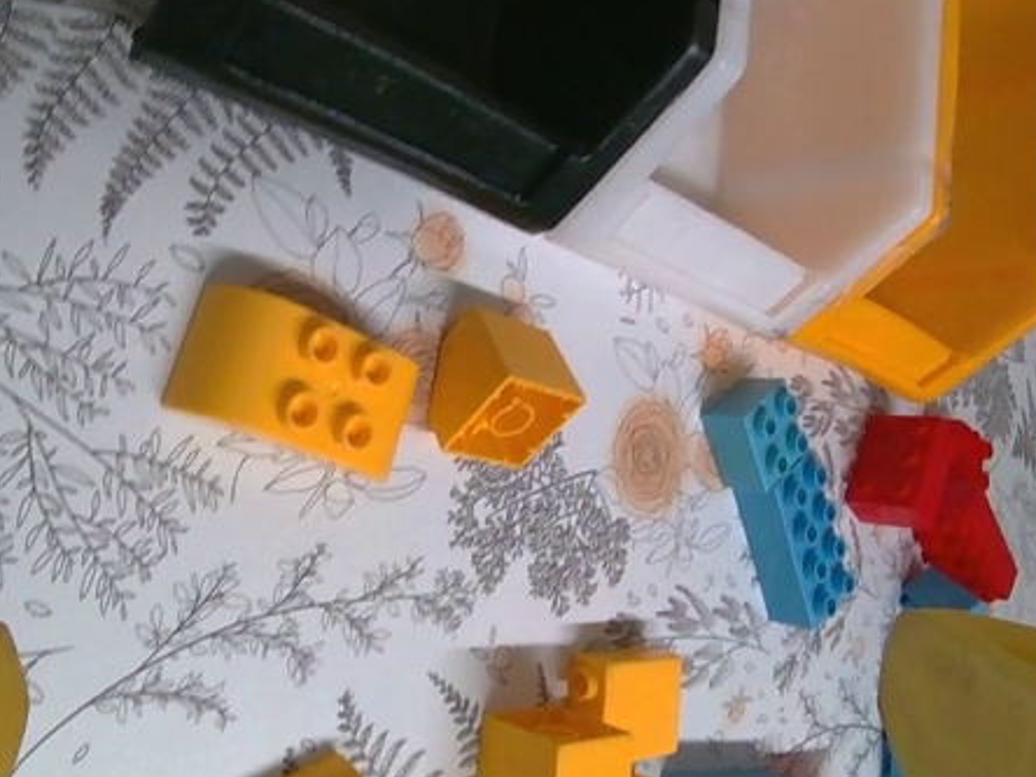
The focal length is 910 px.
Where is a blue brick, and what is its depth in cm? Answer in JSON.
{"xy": [759, 439], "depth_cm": 33.2}
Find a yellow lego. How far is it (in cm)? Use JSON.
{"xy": [267, 367], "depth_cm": 20.9}
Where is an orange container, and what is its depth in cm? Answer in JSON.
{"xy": [1013, 257], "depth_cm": 37.8}
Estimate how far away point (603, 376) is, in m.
0.308
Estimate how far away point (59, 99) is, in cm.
20.1
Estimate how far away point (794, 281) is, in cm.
30.9
